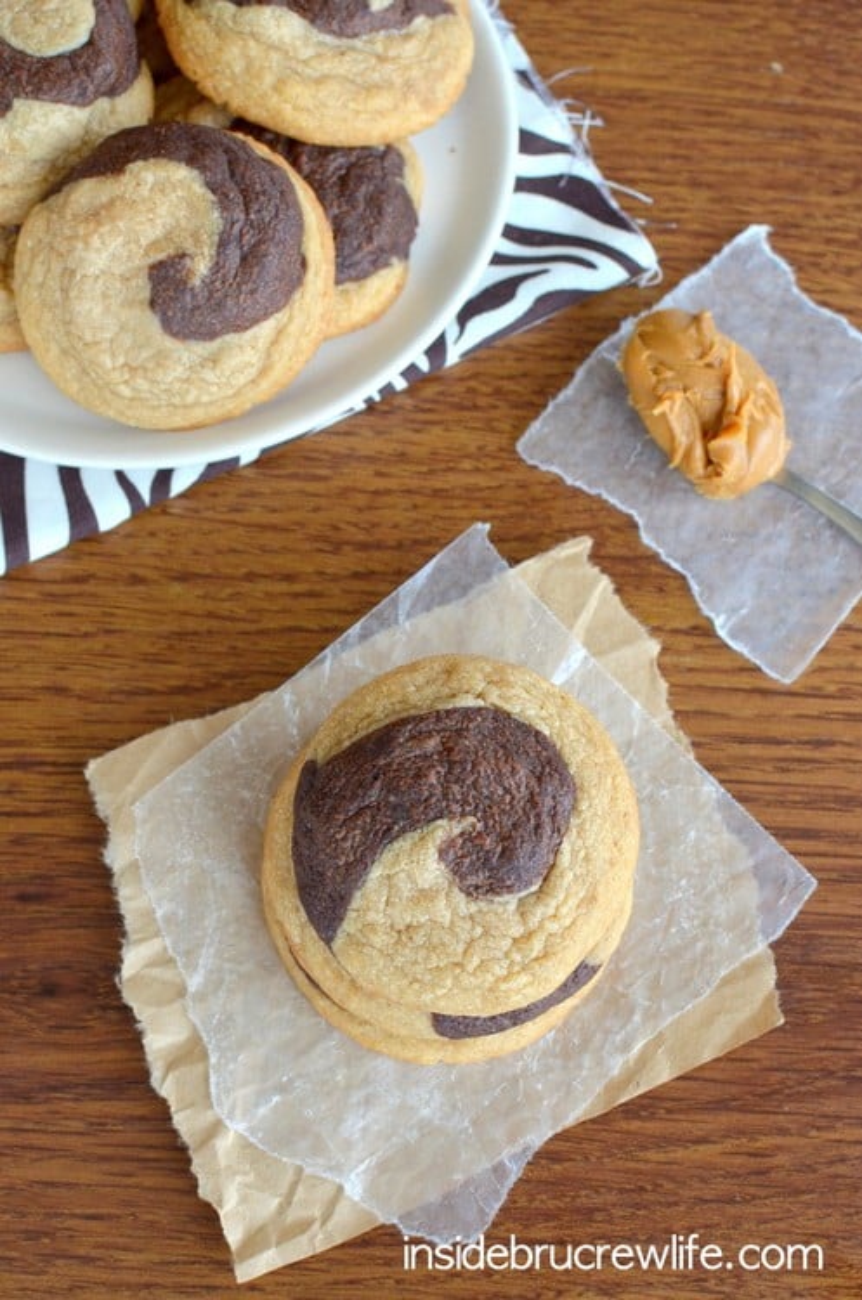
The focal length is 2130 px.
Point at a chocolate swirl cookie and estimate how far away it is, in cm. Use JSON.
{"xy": [450, 860], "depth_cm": 43.3}
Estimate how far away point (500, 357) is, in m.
0.524
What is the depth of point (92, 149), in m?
0.465
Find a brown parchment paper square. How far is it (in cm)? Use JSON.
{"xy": [176, 1047], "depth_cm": 46.7}
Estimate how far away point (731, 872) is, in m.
0.481
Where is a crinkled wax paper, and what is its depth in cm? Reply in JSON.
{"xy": [358, 1089], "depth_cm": 46.4}
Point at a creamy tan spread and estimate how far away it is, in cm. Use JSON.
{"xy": [705, 403], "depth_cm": 49.8}
